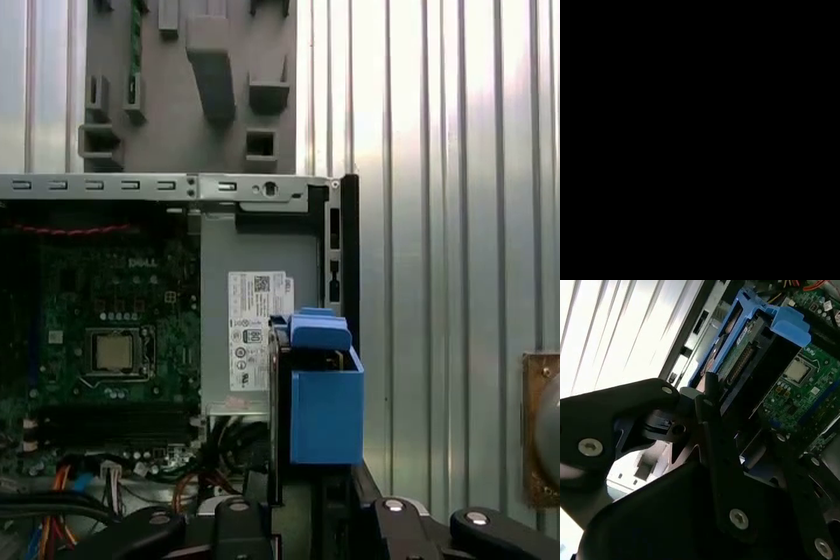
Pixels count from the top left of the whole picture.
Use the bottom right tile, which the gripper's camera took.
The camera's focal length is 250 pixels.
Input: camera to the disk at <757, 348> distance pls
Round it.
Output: ~12cm
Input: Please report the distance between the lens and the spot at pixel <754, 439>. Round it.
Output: ~13cm
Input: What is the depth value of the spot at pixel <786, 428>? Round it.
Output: ~49cm
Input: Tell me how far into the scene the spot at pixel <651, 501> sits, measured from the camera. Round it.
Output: ~7cm
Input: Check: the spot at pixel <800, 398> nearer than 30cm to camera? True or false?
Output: false
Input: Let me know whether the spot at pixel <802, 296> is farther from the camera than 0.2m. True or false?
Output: true
